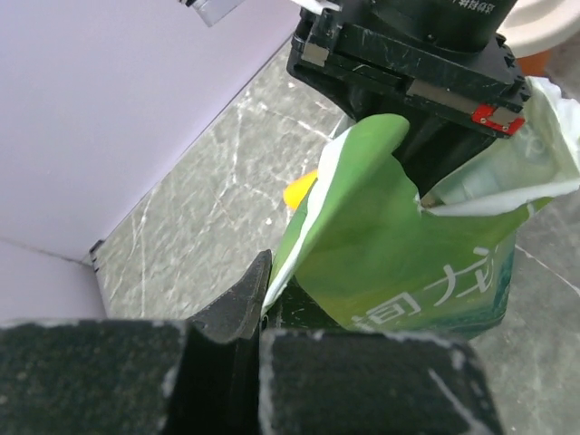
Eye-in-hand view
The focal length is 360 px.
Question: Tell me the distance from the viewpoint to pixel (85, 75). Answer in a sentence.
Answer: Looking through the camera, pixel (85, 75) is about 54.7 cm away.

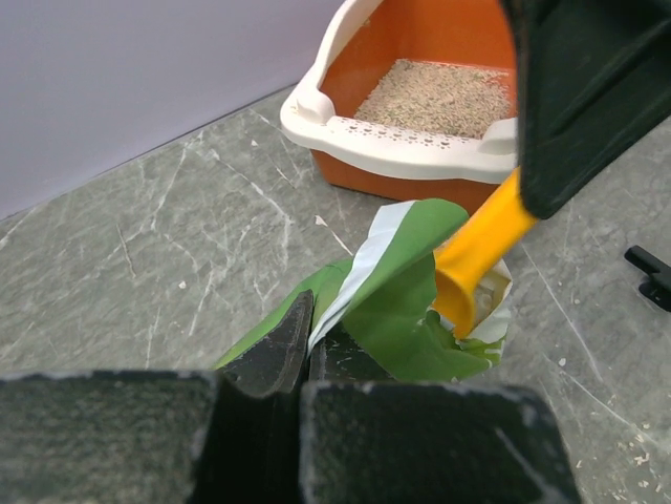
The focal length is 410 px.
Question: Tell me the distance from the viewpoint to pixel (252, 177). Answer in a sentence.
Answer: Looking through the camera, pixel (252, 177) is about 56.8 cm away.

